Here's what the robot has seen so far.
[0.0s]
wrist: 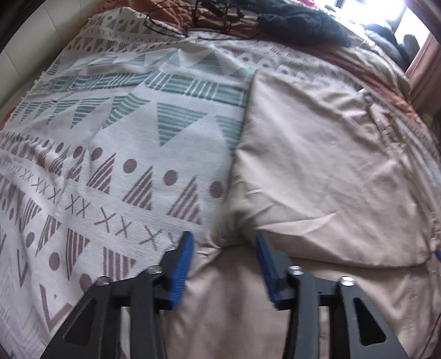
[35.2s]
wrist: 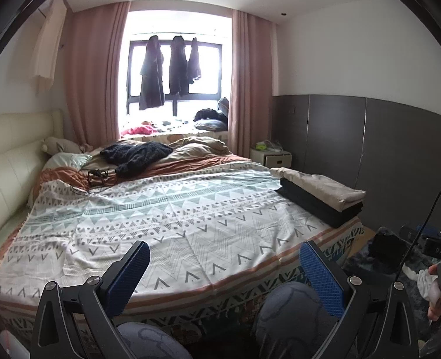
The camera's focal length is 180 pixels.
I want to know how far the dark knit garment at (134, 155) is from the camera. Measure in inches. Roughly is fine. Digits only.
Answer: 48
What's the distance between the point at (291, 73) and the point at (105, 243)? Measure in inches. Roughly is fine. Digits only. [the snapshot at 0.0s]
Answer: 17
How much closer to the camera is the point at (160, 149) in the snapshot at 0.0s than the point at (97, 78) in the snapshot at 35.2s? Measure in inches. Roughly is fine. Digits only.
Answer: 45
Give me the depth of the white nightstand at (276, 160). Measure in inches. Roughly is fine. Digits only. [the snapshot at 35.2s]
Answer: 78
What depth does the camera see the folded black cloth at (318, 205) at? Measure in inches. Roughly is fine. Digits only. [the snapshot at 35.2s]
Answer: 27
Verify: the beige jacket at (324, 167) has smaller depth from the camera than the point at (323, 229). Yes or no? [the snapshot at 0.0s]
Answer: no
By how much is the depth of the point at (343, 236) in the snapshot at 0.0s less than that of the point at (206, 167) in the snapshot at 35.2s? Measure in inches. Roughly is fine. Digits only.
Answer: 46
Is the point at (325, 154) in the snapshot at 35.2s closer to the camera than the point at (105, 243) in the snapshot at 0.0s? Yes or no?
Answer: no
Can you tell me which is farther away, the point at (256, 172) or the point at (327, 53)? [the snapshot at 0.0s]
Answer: point at (327, 53)
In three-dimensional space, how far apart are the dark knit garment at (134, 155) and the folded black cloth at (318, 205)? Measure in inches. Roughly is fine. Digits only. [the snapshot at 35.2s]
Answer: 48
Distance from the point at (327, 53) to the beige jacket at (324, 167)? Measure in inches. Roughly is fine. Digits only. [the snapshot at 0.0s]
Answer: 21
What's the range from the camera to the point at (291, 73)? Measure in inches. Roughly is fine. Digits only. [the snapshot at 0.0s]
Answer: 13
